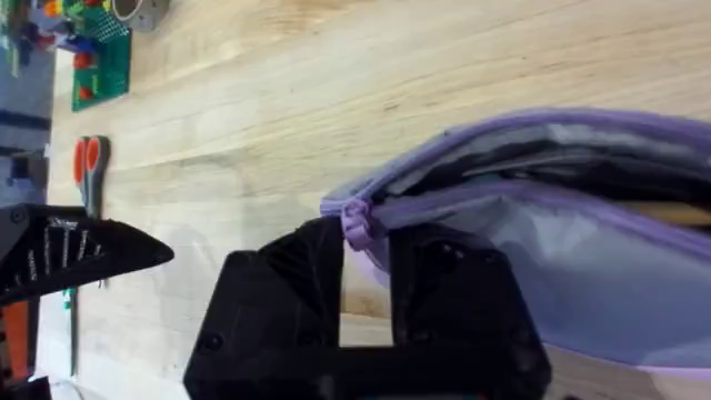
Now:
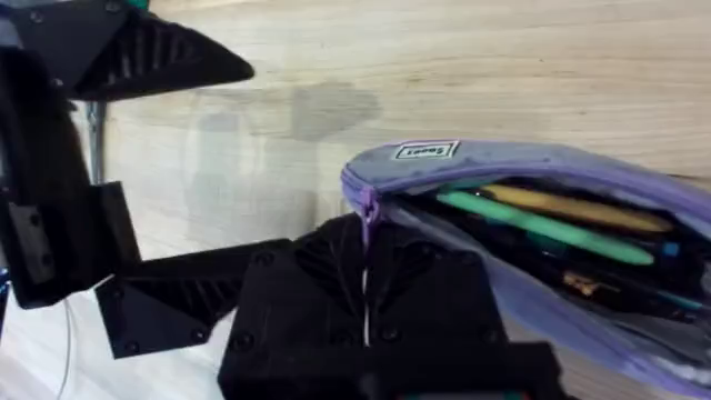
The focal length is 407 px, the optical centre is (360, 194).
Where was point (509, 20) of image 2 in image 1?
[479, 23]
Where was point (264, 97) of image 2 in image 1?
[244, 155]
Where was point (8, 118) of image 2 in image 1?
out of view
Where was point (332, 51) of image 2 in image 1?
[303, 95]
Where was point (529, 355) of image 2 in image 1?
on the gripper
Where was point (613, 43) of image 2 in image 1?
[602, 22]
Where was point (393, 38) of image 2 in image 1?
[361, 68]
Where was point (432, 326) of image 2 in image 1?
on the gripper
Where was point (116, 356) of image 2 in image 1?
out of view
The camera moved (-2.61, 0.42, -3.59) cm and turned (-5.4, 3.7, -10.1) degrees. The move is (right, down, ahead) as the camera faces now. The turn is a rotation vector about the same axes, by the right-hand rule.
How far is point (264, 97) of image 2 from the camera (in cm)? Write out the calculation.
Match in image 1: (244, 155)
Lens distortion: small
Without the rotation = (244, 155) rotated by (5.4, -3.7, 10.1) degrees = (225, 92)
Disparity in x = 225 - 264 = -39 px
Pixels from centre = 225 - 360 = -135 px
Depth = (focal length · move right - pixels from centre · move ahead) / disparity = (407 · (-2.61) - (-135) · (-3.59)) / (-39) = (-1062.27 - 484.65) / (-39) = -1546.92 / (-39) = 39.7 cm
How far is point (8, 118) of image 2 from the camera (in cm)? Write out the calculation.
Match in image 1: out of view, so can't triangulate
Depth ≈ 18.2 cm
